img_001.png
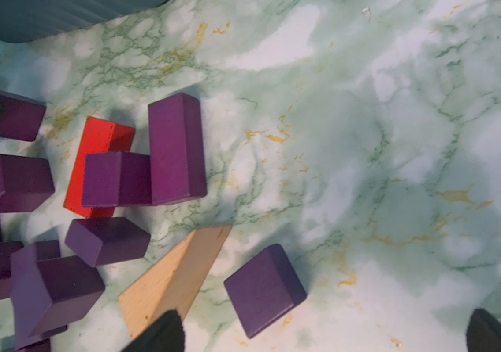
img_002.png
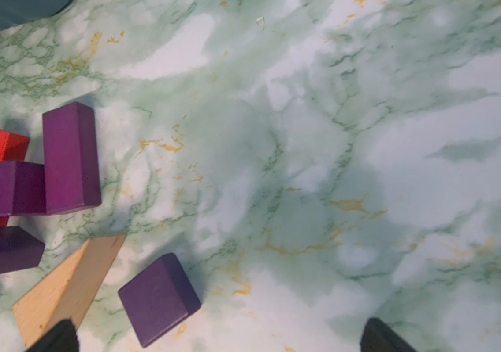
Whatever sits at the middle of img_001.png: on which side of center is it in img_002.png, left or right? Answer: Left
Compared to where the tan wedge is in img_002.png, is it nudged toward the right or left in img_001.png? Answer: Right
